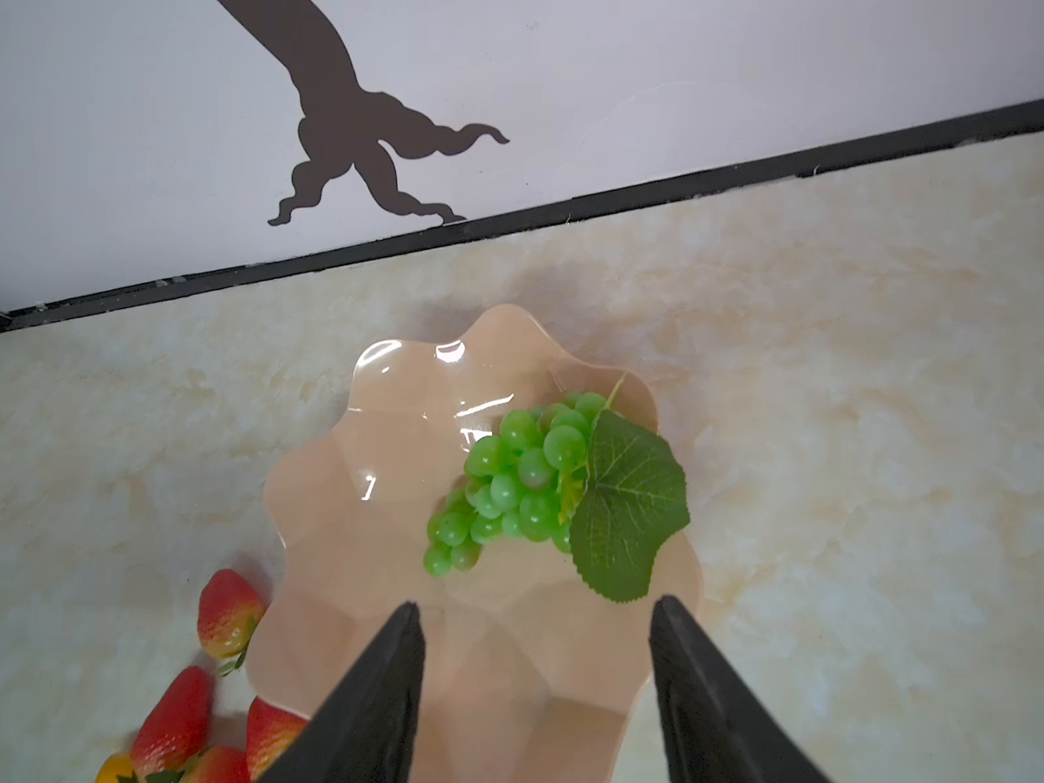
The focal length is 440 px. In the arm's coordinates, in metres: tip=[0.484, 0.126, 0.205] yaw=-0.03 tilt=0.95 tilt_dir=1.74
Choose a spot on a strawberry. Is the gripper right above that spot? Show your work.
Strawberry: at (168, 743)
Spot straight below the gripper: (618, 619)
Offset right in the image ≈ -0.289 m
Offset up in the image ≈ -0.072 m
Image right, in the arm's axes = (cos(yaw), sin(yaw)) = (cos(-0.03), sin(-0.03)) = (1.000, -0.030)
Image up, in the arm's axes = (-sin(yaw), cos(yaw)) = (0.030, 1.000)
Move = offset right × image right + offset up × image up = -0.289 × (1.000, -0.030) + (-0.072) × (0.030, 1.000) = (-0.291, -0.063) m
Target = tip + move = (0.484, 0.126) + (-0.291, -0.063) = (0.193, 0.063) m
Distance to move = √((-0.291)² + (-0.063)²) = 0.298 m
Lined up (within 0.02 m)? 0.298 ≥ 0.02, so no
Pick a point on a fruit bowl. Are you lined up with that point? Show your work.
Fruit bowl: at (537, 670)
Spot straight below the gripper: (618, 619)
Offset right in the image ≈ -0.050 m
Offset up in the image ≈ -0.026 m
Image right, in the arm's axes = (cos(yaw), sin(yaw)) = (cos(-0.03), sin(-0.03)) = (1.000, -0.030)
Image up, in the arm's axes = (-sin(yaw), cos(yaw)) = (0.030, 1.000)
Move = offset right × image right + offset up × image up = -0.050 × (1.000, -0.030) + (-0.026) × (0.030, 1.000) = (-0.051, -0.024) m
Target = tip + move = (0.484, 0.126) + (-0.051, -0.024) = (0.433, 0.102) m
Distance to move = √((-0.051)² + (-0.024)²) = 0.056 m
Lined up (within 0.02 m)? 0.056 ≥ 0.02, so no
